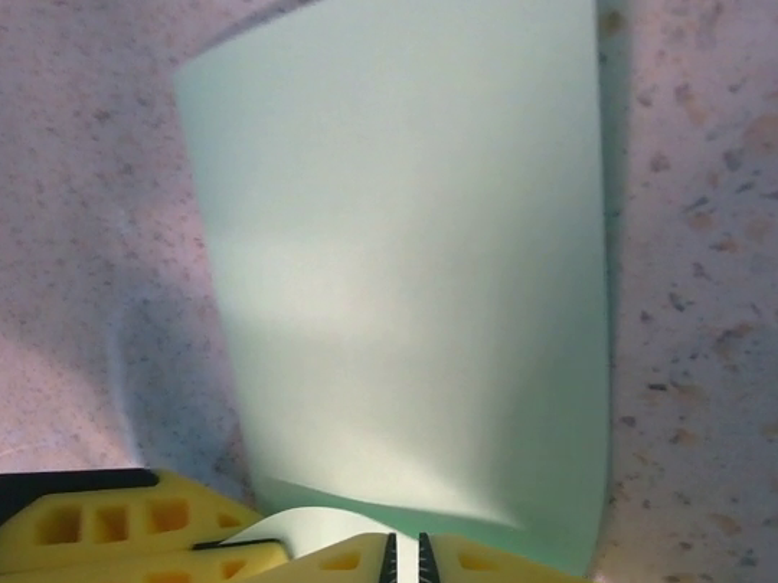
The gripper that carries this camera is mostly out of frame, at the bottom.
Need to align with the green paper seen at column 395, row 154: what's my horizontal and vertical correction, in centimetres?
0.2 centimeters left; 5.9 centimeters up
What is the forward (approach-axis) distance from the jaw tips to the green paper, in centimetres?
Approx. 3.6 centimeters
